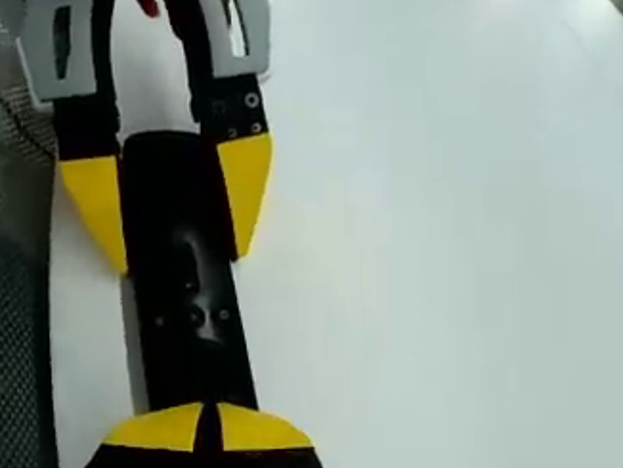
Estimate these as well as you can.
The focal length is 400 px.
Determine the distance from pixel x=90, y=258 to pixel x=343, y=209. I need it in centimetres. 11.3 cm
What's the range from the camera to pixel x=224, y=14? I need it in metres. Roughly 0.126 m.
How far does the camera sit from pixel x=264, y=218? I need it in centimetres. 17.4 cm from the camera.
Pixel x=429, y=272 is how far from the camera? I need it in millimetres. Approximately 187 mm.
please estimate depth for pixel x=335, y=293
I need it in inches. Somewhere near 6.7 in.
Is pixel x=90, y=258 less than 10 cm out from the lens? No.
